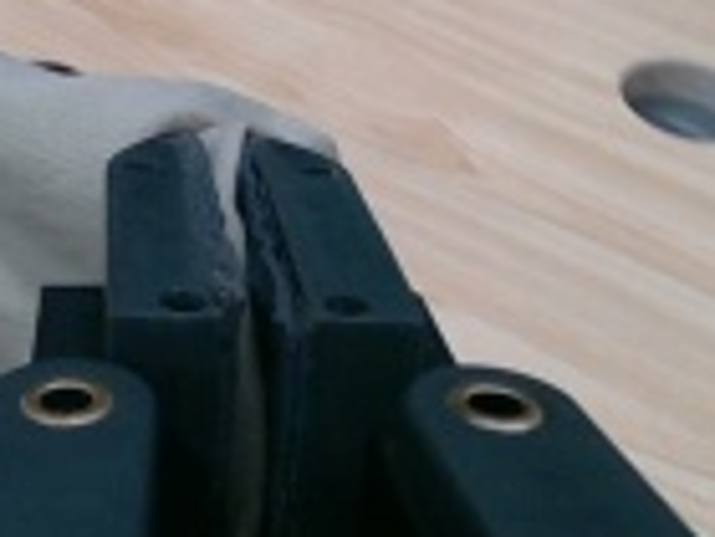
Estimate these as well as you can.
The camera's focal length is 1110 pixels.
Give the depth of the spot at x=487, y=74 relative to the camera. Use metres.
0.440 m.
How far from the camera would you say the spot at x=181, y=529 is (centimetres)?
7.9 cm.
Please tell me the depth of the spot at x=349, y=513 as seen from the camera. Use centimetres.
8.3 cm.
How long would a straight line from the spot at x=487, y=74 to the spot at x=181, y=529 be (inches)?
14.9 in.
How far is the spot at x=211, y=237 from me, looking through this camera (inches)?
3.5 in.
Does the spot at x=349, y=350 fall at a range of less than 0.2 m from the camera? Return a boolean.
True
